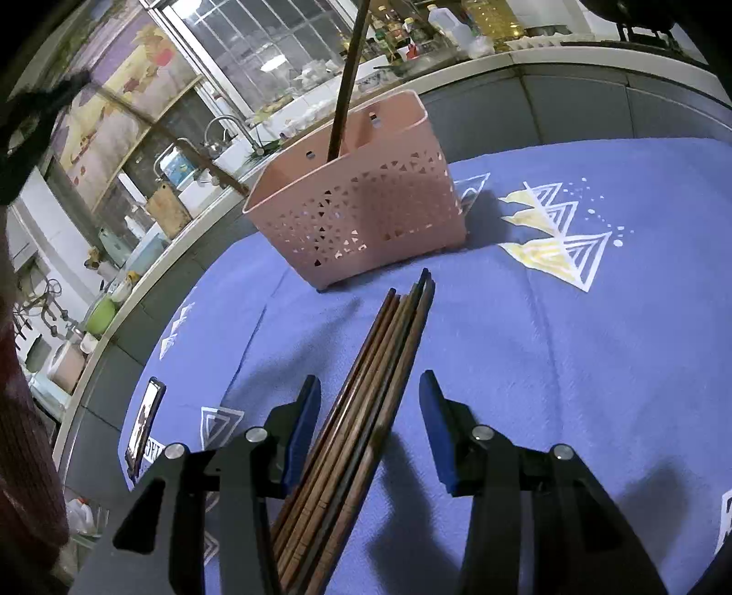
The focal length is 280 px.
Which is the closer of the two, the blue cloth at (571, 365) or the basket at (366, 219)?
the blue cloth
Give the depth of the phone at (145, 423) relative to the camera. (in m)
roughly 0.299 m
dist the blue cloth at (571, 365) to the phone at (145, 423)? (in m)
roughly 0.496 m
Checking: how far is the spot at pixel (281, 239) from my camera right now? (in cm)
roughly 22.3 cm
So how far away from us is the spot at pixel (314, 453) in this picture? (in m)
roughly 0.157 m
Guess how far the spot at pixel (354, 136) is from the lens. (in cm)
roughly 22.8 cm
